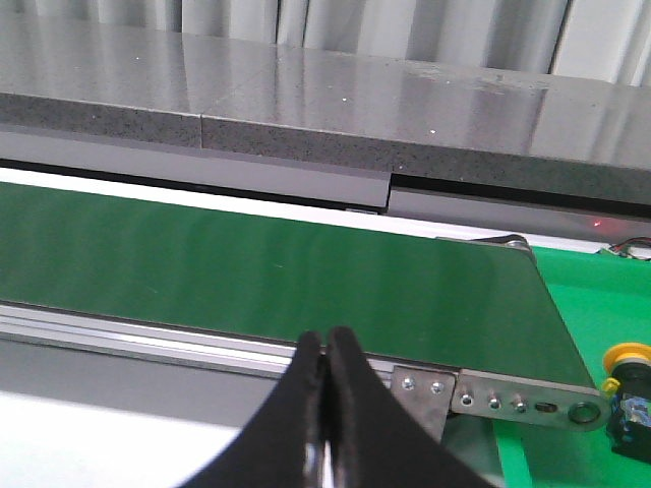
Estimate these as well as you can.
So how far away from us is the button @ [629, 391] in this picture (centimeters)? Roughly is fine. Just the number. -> 33
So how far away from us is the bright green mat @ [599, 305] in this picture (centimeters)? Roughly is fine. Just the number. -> 47
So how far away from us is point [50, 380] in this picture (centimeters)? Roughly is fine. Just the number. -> 33
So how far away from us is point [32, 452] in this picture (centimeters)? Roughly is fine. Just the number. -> 29
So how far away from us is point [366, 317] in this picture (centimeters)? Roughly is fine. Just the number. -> 31
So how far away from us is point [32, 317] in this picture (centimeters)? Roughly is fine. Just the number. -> 29
